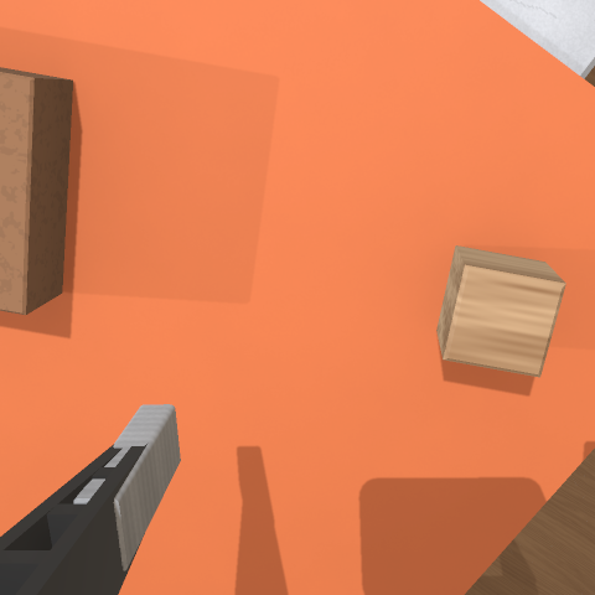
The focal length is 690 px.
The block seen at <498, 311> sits eight inches from the camera.
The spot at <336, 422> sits nine inches from the camera.
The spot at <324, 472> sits nine inches from the camera.
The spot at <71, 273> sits nine inches from the camera.
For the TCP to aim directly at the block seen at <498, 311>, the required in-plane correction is one inch right and one inch up.
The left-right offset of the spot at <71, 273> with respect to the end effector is four inches left.
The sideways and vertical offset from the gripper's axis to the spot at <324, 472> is one inch left and two inches down.
